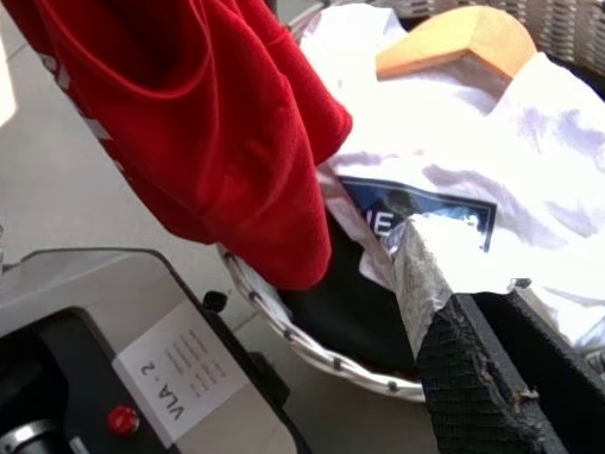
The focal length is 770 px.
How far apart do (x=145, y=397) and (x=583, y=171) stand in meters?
0.41

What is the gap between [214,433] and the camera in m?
0.69

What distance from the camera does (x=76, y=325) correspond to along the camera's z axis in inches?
29.64

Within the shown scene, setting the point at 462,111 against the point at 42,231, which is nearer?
the point at 462,111

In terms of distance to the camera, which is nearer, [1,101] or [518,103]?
[518,103]

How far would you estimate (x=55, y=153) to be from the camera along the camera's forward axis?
113.4cm

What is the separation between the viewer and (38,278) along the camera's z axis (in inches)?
30.86

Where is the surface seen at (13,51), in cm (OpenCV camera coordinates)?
(-47.7, -29.4, 123.3)

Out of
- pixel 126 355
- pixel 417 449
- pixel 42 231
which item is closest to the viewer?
pixel 126 355

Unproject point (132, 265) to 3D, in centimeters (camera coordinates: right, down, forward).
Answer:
(-17.0, 3.9, 76.2)

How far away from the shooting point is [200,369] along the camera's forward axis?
708 millimetres

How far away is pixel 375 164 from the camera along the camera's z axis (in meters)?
0.63

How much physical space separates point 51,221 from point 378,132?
2.009 feet

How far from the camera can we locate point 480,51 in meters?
0.66

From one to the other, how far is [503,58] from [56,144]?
2.338 ft

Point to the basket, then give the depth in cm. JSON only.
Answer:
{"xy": [562, 12], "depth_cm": 68.4}

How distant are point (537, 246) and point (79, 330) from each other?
425mm

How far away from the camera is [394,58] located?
681mm

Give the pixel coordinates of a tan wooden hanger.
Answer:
(462, 36)
